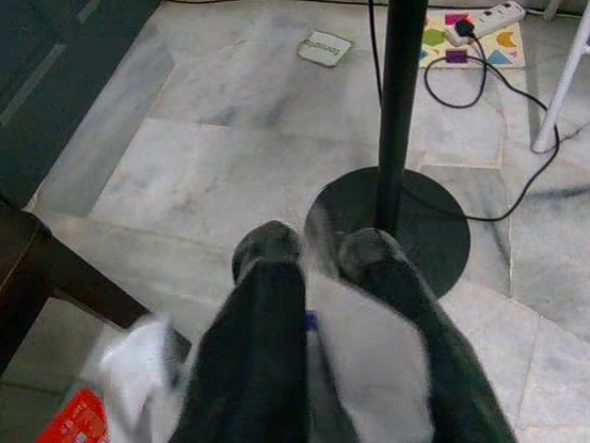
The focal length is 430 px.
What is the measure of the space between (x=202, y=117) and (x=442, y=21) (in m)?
0.606

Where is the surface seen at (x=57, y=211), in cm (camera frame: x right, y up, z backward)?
(-50.0, 2.0, -89.9)

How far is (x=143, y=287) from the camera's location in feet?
2.641

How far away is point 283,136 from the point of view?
935 millimetres

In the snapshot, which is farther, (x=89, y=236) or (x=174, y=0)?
(x=174, y=0)

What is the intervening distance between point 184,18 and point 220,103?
1.147 ft

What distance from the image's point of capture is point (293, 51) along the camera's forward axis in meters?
1.056

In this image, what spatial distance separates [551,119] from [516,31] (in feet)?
0.981

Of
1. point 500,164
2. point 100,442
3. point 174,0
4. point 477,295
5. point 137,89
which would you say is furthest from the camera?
point 174,0

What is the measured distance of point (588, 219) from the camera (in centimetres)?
77.0

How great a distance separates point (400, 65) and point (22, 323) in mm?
453

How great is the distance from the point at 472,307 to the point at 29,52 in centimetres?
95.9

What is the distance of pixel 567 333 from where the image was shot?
68.6 centimetres

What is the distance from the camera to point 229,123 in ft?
3.180

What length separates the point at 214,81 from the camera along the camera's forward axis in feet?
3.407

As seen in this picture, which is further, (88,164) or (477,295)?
(88,164)

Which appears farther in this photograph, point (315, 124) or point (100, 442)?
point (315, 124)

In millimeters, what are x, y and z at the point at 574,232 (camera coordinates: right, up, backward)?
(480, -19, -763)

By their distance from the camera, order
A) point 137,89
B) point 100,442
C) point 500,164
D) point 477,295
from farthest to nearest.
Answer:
point 137,89, point 500,164, point 477,295, point 100,442

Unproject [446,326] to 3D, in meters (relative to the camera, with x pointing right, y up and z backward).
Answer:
(0.024, -0.017, -0.070)

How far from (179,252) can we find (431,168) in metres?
0.513

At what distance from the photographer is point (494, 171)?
832mm

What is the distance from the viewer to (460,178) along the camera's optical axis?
0.834 metres
